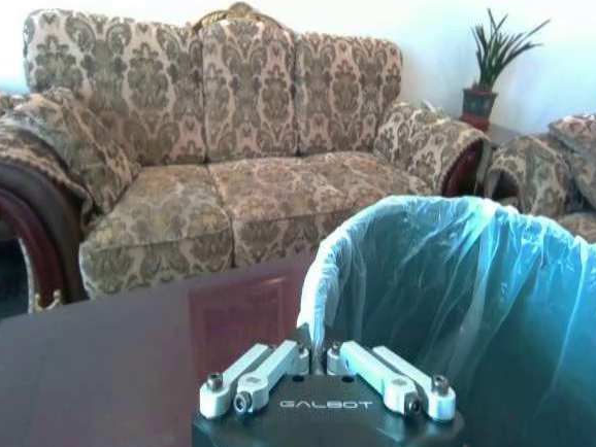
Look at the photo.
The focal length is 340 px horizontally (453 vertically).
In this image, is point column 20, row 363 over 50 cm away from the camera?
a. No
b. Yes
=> b.
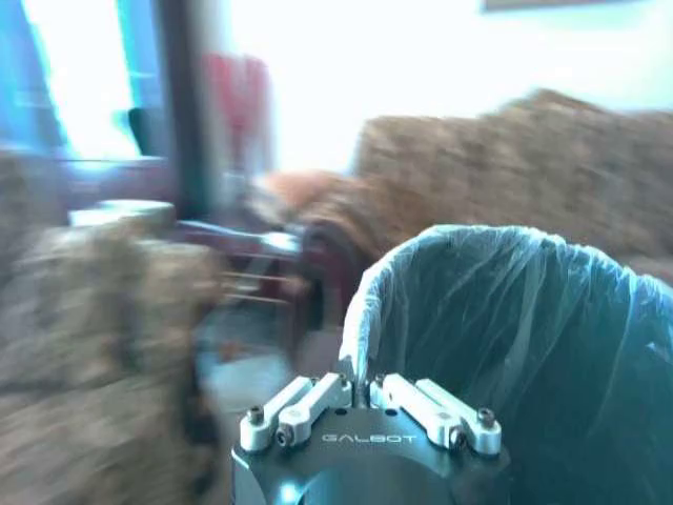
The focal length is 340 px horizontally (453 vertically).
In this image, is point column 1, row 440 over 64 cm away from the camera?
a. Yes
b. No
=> a.
